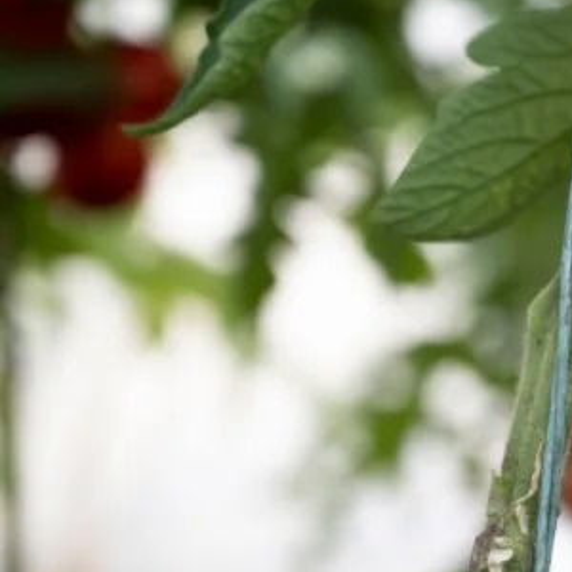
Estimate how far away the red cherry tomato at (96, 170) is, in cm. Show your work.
Edges: (58, 165), (148, 165)
Physical span ≈ 3.7 cm
Span in pixels = 148 − 58 = 90 px
Focal length ≈ 3910 px
Depth = focal length × physical span / span in pixels = 3910 × 3.7 / 90 = 160.7 cm
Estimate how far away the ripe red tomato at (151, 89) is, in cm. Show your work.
Edges: (145, 44), (145, 123)
Physical span ≈ 3.1 cm
Span in pixels = 123 − 44 = 79 px
Depth = focal length × physical span / span in pixels = 3910 × 3.1 / 79 = 153.4 cm
